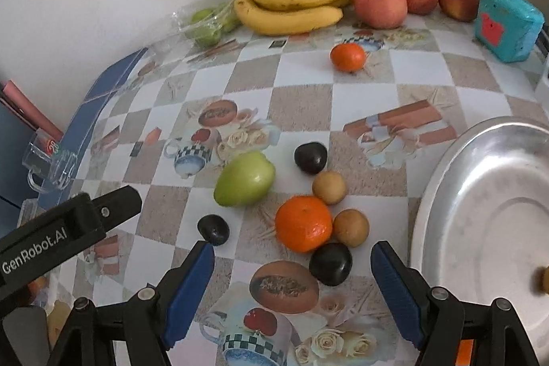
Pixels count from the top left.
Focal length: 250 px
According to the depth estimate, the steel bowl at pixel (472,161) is 0.154 m from the camera.
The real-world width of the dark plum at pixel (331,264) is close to 0.029 m.
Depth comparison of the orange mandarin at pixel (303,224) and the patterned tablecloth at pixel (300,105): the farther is the patterned tablecloth.
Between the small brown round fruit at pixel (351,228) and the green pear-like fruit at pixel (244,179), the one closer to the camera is the small brown round fruit.
